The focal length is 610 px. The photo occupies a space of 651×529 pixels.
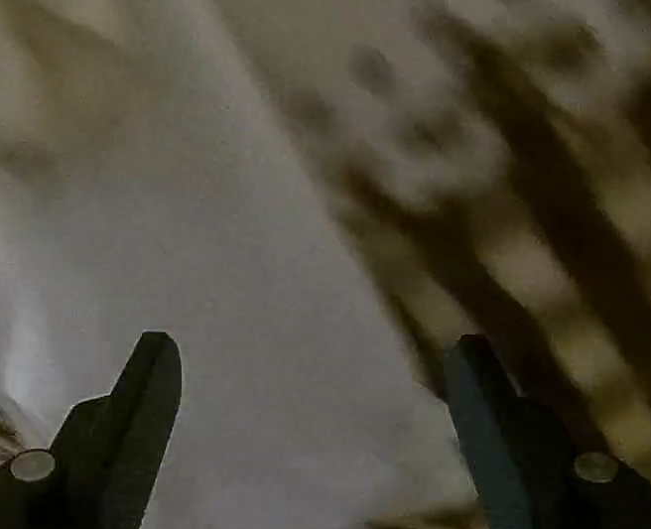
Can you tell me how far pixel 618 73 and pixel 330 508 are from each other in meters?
0.183

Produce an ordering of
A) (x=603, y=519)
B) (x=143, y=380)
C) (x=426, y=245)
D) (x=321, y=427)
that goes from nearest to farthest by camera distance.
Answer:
1. (x=603, y=519)
2. (x=143, y=380)
3. (x=426, y=245)
4. (x=321, y=427)

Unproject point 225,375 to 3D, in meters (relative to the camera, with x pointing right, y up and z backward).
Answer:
(-0.036, -0.041, -0.216)

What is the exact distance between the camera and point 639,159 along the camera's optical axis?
0.415ft

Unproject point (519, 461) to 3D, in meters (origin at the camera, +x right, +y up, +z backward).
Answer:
(0.029, -0.030, -0.085)

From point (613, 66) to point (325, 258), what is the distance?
0.311 feet

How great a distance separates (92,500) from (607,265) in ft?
0.413

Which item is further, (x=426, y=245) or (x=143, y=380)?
(x=426, y=245)

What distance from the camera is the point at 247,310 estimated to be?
19.7 cm

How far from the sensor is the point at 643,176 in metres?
0.128

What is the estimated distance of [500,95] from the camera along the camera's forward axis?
0.442 ft

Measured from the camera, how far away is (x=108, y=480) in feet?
0.263

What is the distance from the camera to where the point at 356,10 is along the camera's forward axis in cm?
14.0

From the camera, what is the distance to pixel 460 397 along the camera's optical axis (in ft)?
0.368

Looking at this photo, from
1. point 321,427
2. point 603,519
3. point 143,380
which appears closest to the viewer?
point 603,519

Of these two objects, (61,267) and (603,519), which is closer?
(603,519)

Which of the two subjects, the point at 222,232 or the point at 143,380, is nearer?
the point at 143,380

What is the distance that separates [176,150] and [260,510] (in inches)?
6.09

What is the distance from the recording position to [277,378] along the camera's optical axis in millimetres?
205

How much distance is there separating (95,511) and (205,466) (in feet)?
0.589

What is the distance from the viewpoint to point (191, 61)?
16.6 centimetres

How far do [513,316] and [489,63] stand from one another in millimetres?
68

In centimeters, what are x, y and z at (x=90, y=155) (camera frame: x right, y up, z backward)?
(-8.2, 3.7, -19.9)
